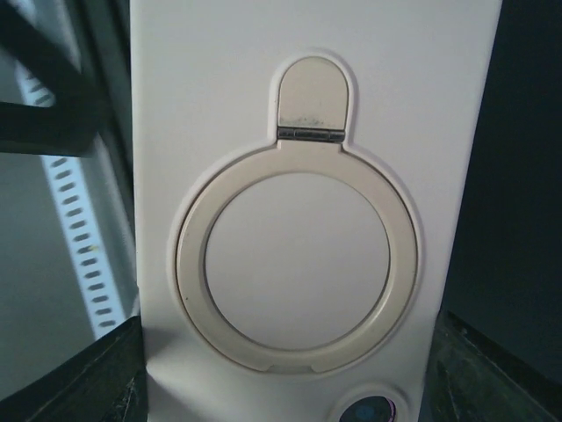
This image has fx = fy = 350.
(1) Of the surface at column 484, row 191 and the surface at column 361, row 190, which is a longer way from the camera?
Solution: surface at column 484, row 191
(2) What depth would a depth sensor at the camera report for the surface at column 222, row 385, in cm?
Solution: 8.5
(3) What distance separates the surface at column 378, row 121 from the camera, in cm?
Solution: 7.5
(4) From the viewpoint of this shot, is the surface at column 453, row 47 under 3 centimetres away? Return a boolean.
Solution: false
